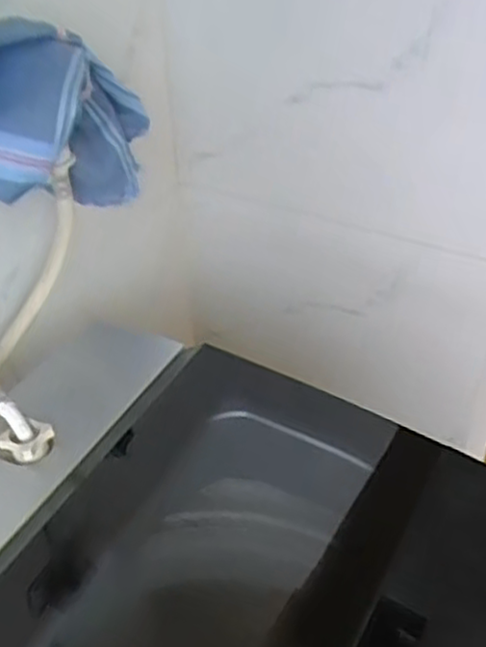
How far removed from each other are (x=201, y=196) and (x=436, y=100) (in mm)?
339

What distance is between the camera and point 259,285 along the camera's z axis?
1081 millimetres

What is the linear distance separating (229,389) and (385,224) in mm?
418

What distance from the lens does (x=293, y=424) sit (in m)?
0.673

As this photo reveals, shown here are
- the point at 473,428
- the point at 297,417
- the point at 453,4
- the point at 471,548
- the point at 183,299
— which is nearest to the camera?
the point at 471,548

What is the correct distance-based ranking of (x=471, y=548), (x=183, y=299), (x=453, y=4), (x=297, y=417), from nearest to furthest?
(x=471, y=548) < (x=297, y=417) < (x=453, y=4) < (x=183, y=299)

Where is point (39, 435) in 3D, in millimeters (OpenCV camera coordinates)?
(-176, 97, 632)

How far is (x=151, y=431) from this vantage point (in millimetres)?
887

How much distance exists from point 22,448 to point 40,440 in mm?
17

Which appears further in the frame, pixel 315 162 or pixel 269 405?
pixel 315 162

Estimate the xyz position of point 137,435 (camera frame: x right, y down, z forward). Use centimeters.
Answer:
(-13.0, 13.7, 90.5)

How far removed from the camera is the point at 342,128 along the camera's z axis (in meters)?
0.918

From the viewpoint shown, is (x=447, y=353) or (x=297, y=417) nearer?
(x=297, y=417)

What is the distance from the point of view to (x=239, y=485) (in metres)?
0.741

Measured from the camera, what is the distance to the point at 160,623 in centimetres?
93.7

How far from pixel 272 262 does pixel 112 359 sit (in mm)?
300

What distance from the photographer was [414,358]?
3.386ft

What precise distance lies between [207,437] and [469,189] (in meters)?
0.474

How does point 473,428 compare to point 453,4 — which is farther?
point 473,428

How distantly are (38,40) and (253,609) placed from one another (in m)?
0.689

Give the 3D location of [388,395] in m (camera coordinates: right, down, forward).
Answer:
(0.211, 0.106, 1.094)

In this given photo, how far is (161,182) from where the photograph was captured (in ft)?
3.519

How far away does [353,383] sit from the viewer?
1.108 m
